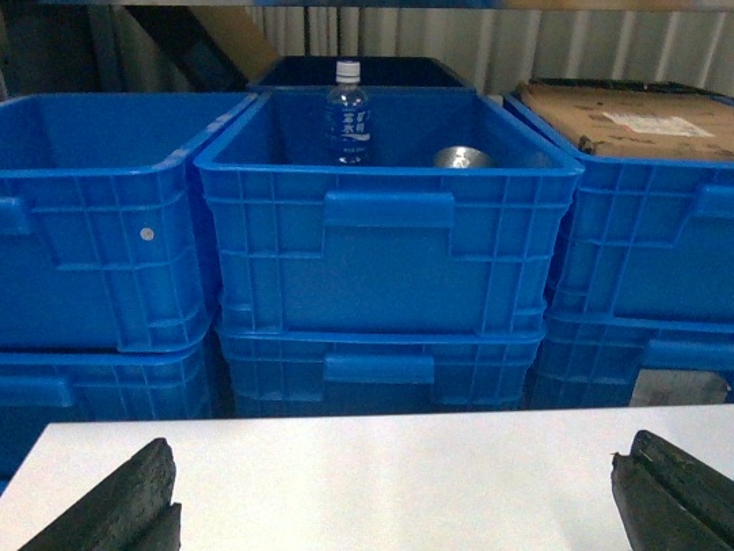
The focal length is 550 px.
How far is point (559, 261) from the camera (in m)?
0.529
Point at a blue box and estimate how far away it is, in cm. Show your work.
Pixel: (391, 246)
Endpoints: (212, 211), (565, 211)
Span in the image = 565 - 212 = 353 px
Actual span: about 29.1 cm
Distance from the camera = focal length * actual span / span in the image = 550 * 29.1 / 353 = 45.3 cm
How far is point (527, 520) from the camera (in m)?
0.394
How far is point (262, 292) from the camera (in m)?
0.491
